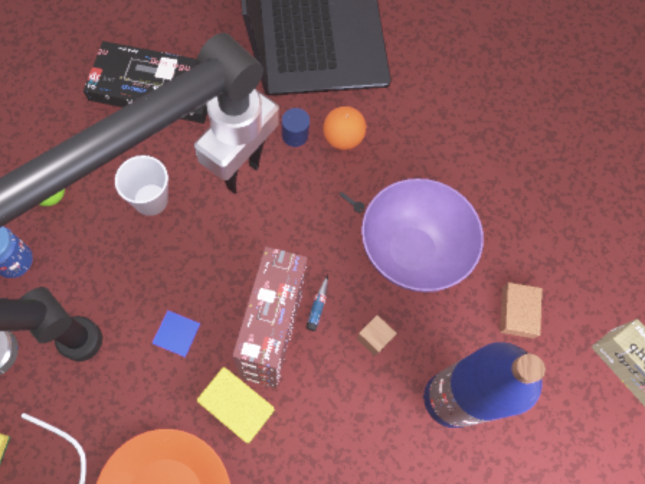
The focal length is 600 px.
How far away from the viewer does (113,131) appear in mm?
597

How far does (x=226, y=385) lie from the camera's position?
90.0 centimetres

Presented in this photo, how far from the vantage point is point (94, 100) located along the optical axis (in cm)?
109.6

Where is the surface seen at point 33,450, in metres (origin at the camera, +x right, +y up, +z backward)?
(-0.443, -0.320, -0.877)

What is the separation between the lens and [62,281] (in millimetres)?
975

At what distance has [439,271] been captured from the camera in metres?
1.017

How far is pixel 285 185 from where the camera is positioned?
1.069 m

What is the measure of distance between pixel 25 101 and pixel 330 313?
0.695 metres

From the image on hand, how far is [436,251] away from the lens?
103.9 centimetres

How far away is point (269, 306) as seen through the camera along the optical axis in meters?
0.784

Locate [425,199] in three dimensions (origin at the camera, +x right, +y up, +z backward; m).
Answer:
(0.172, 0.071, -1.036)

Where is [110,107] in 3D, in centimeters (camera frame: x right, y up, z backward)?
(-39.8, 25.2, -110.1)

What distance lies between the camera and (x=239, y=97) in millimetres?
697
